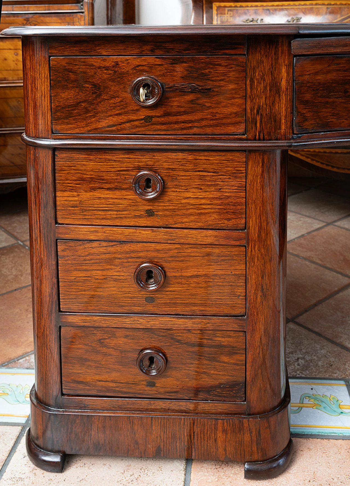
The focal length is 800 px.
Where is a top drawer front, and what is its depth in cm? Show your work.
Location: (176, 107)
Edge pixels: (52, 95), (244, 95)
Span in pixels = 244 − 52 = 192 px
Actual span ≈ 30.4 cm
Depth = focal length × actual span / span in pixels = 800 × 30.4 / 192 = 126.7 cm
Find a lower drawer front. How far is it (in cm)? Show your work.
Location: (177, 292)
Edge pixels: (59, 275), (244, 282)
Span in pixels = √((244 − 59)² + (282 − 275)²) = 185 px
Actual span ≈ 31.5 cm
Depth = focal length × actual span / span in pixels = 800 × 31.5 / 185 = 136.2 cm
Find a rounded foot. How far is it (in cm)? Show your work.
Location: (269, 465)
Edge pixels: (244, 477), (292, 453)
Span in pixels = √((292 − 244)² + (477 − 453)²) = 54 px
Actual span ≈ 9.5 cm
Depth = focal length × actual span / span in pixels = 800 × 9.5 / 54 = 140.7 cm
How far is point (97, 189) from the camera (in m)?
1.328
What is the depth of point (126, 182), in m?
1.320
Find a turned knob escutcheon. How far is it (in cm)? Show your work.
Location: (149, 276)
Edge pixels: (133, 274), (165, 278)
Span in pixels = √((165 − 133)² + (278 − 274)²) = 32 px
Actual span ≈ 5.3 cm
Depth = focal length × actual span / span in pixels = 800 × 5.3 / 32 = 132.5 cm
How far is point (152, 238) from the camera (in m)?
1.344
